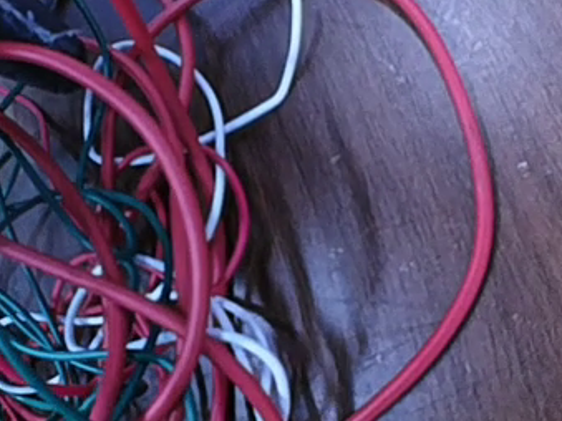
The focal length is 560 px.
Prompt: What is the distance between the camera and pixel <456, 116> (inches)?
Response: 4.1

Prompt: Hey, which is nearer the camera, pixel <448, 287> or pixel <43, 388>?
Response: pixel <43, 388>

Prompt: Guess how far pixel <251, 294> is from the lens. Measure in inches.
Response: 4.5

Prompt: Report the depth value at pixel <282, 393>. Measure in inches.
Response: 3.8

